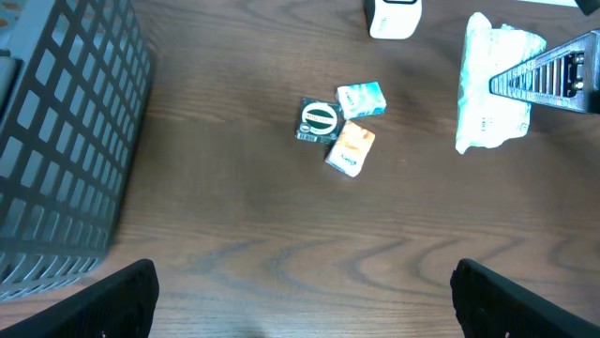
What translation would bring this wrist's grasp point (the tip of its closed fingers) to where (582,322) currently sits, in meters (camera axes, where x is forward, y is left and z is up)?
(-0.037, -0.055, 0.004)

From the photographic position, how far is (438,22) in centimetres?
61.9

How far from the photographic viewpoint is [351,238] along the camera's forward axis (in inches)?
17.58

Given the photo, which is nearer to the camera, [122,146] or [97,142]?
[97,142]

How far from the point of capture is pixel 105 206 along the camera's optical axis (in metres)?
0.357

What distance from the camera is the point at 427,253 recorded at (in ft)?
1.492

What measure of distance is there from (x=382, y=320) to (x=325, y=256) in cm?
11.5

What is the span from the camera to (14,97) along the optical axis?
7.71 inches

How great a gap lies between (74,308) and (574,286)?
0.638 m

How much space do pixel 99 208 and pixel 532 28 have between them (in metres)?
0.866

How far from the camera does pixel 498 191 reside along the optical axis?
0.506 metres

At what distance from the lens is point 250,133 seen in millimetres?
480

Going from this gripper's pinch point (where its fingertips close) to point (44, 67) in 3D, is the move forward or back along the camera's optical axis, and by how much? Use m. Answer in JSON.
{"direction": "forward", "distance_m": 0.126}

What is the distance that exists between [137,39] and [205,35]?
165 mm

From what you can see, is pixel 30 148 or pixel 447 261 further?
pixel 447 261

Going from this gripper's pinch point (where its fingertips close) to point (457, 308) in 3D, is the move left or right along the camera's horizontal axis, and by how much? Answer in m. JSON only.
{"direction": "right", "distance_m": 0.048}

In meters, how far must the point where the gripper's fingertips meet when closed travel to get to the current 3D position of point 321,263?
0.349

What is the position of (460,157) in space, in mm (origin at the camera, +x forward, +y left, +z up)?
(518, -270, 21)

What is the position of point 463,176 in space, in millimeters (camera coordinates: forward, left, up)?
(506, -269, -12)

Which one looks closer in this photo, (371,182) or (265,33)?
(371,182)

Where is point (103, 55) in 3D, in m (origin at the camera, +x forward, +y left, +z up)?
(0.305, 0.202, 0.115)

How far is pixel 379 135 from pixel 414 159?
0.070 m

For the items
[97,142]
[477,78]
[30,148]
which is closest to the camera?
[30,148]

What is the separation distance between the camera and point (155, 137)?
1.500ft

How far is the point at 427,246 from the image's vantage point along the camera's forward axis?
45.8 centimetres

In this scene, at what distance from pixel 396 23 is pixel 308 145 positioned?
0.942 ft

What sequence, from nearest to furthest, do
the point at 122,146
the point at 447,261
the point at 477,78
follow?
the point at 477,78 < the point at 122,146 < the point at 447,261
